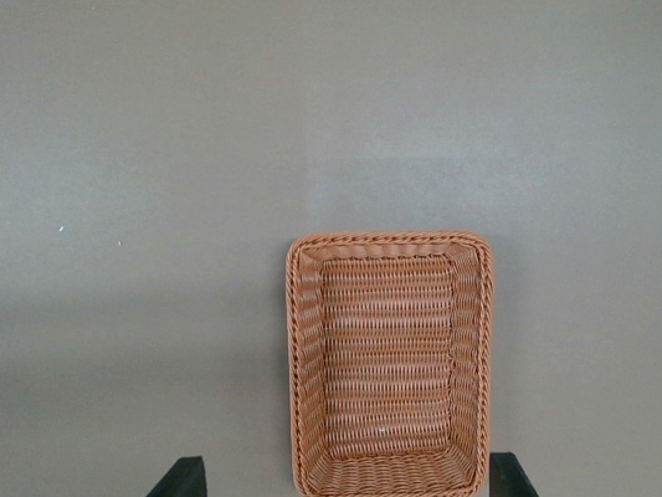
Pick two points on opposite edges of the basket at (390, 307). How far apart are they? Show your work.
Actual size ≈ 24.0 cm
Opposite edges: (290, 369), (488, 366)
Apparent size = sqrt((488 - 290)^2 + (369 - 366)^2) = 198 px
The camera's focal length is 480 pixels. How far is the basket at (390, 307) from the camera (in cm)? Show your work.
Depth = focal length * actual size / apparent size = 480 * 24.0 / 198 = 58.2 cm
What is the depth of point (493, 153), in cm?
60.5
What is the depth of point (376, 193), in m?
0.608
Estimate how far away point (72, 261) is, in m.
0.610
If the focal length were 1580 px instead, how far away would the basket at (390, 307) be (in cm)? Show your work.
Depth = focal length * actual size / apparent size = 1580 * 24.0 / 198 = 191.5 cm
